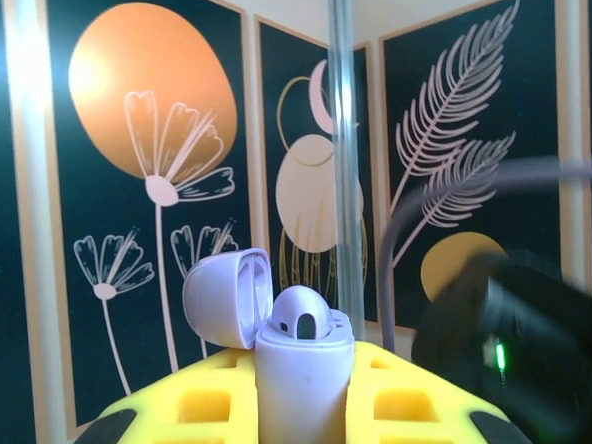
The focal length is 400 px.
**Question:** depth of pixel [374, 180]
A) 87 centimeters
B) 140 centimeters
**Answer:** A

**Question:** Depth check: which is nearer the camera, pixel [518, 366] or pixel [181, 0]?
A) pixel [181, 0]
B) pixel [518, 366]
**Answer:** B

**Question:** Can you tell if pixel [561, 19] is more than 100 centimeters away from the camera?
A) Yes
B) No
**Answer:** B

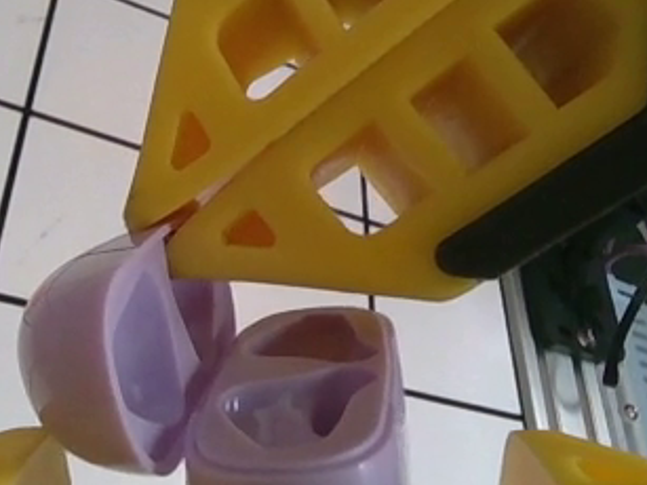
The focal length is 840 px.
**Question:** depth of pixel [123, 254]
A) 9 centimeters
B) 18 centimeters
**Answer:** A

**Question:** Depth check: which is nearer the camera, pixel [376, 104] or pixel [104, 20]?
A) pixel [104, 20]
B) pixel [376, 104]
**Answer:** B

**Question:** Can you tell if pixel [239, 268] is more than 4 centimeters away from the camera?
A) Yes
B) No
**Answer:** A

